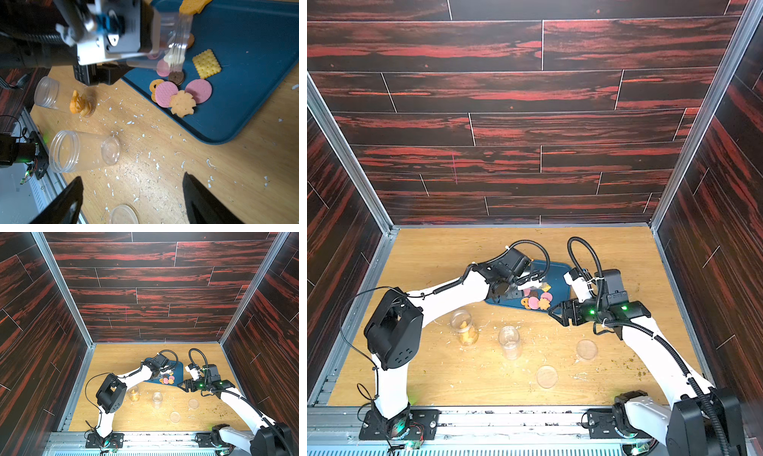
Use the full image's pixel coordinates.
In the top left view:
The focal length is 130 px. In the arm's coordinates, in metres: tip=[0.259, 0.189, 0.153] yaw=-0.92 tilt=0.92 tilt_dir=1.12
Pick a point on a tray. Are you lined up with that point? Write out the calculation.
Tray: pixel (260, 58)
Where the gripper would land if lowered straight down: (176, 168)
Gap right in the image ~ 0.138 m
Gap up in the image ~ 0.149 m
Image right, in the arm's axes = (cos(yaw), sin(yaw)) = (cos(-0.92), sin(-0.92)) = (0.606, -0.796)
Image up, in the arm's axes = (-sin(yaw), cos(yaw)) = (0.796, 0.606)
Move = gap right * image right + gap up * image up = 0.138 * (0.606, -0.796) + 0.149 * (0.796, 0.606) = (0.202, -0.020) m
Goal = tip + move = (0.259, 0.189) + (0.202, -0.020) = (0.461, 0.169) m
Length of the move = sqrt(0.202**2 + (-0.020)**2) = 0.203 m
Lined up (within 0.02 m)? 0.203 >= 0.02, so no
